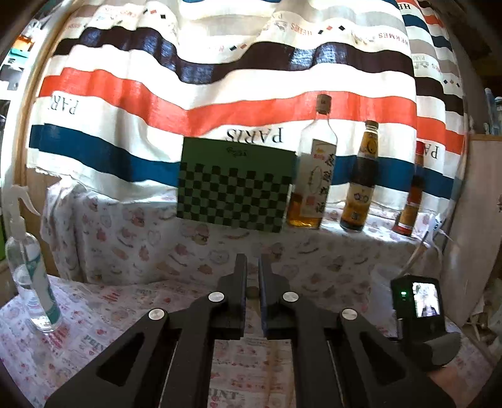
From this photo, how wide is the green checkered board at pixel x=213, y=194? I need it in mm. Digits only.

91

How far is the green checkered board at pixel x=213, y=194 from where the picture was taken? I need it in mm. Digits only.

291

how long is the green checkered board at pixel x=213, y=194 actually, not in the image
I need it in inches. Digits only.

6.7

